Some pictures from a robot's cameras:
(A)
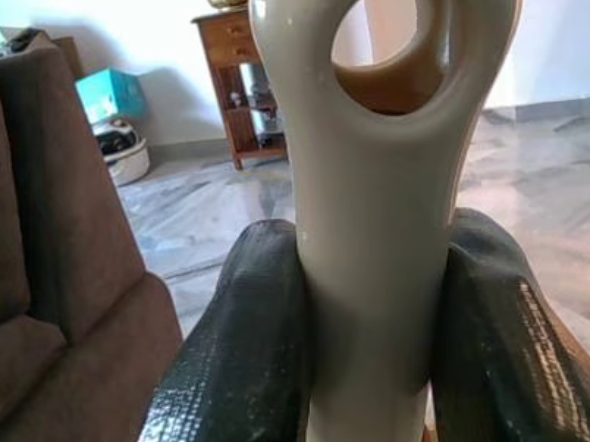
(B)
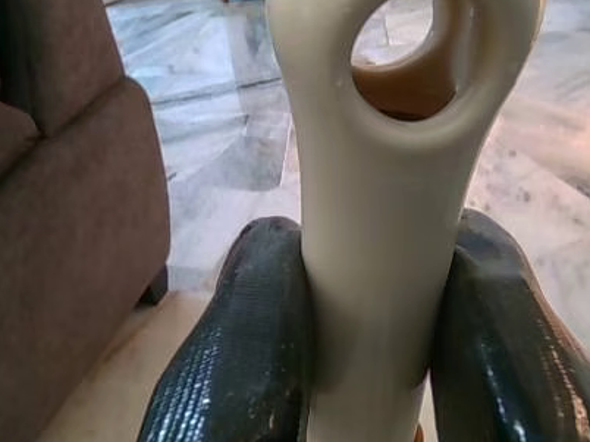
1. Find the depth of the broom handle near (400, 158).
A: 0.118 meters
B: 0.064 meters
B: 0.064 meters
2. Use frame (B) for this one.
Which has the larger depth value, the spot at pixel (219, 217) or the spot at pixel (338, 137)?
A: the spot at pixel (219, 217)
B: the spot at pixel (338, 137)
A: the spot at pixel (219, 217)
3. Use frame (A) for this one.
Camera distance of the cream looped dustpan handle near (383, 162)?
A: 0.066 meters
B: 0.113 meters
A: 0.066 meters
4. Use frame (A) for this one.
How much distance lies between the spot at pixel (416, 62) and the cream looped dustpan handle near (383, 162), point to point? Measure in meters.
0.017 meters
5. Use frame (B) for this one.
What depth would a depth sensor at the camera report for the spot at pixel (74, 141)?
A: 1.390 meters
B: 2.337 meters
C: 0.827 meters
C: 0.827 meters
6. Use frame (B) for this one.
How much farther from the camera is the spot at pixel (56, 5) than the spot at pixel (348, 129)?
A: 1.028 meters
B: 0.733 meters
B: 0.733 meters
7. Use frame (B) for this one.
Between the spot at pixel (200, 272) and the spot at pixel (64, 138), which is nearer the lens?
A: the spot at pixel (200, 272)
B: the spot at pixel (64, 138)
B: the spot at pixel (64, 138)
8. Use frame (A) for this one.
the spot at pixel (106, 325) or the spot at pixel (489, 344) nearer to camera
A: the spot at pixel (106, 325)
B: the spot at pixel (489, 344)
B: the spot at pixel (489, 344)
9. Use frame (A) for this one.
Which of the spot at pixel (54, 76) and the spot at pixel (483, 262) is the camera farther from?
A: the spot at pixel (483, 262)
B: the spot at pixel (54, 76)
B: the spot at pixel (54, 76)
